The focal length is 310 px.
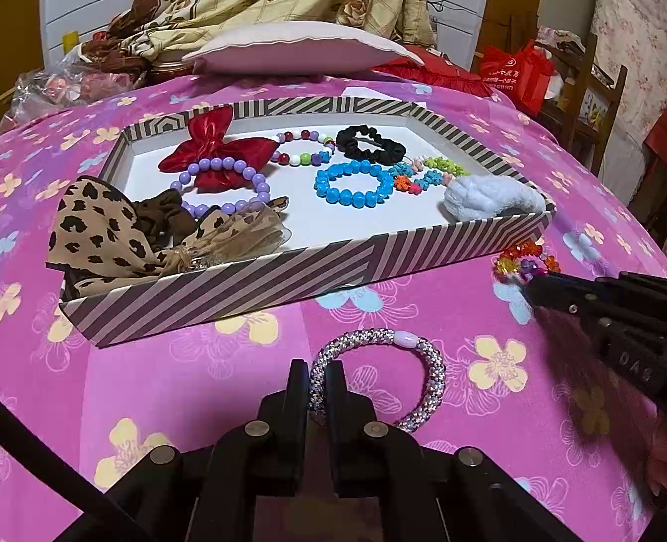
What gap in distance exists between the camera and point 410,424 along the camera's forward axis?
0.368 ft

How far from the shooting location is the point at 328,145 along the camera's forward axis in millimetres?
270

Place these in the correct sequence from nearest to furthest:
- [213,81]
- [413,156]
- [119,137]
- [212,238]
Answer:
[212,238] < [119,137] < [413,156] < [213,81]

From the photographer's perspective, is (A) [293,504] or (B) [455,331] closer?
(A) [293,504]

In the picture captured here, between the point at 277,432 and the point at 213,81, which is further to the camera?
the point at 213,81

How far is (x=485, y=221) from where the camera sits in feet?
0.534

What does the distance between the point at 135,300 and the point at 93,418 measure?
6.1cm

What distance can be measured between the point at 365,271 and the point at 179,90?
1.709 feet

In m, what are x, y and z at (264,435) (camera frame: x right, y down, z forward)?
(-0.018, 0.044, 0.071)

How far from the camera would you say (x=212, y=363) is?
125 millimetres

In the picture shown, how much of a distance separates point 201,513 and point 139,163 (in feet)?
0.965

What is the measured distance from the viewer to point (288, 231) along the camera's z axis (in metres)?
0.180

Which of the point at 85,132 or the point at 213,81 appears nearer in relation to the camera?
the point at 85,132

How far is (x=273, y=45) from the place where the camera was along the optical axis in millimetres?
386

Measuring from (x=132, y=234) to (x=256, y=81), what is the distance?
0.478 meters

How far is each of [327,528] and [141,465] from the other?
0.073 m

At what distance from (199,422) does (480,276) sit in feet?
0.596

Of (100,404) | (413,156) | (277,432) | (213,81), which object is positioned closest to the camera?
(277,432)

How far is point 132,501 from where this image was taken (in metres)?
0.042

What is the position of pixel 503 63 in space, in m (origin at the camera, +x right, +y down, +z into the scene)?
(0.744, -0.910, 0.941)

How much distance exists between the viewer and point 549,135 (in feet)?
1.859

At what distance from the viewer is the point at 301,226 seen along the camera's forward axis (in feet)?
0.633

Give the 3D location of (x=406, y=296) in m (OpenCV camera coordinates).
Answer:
(0.041, 0.014, 0.166)
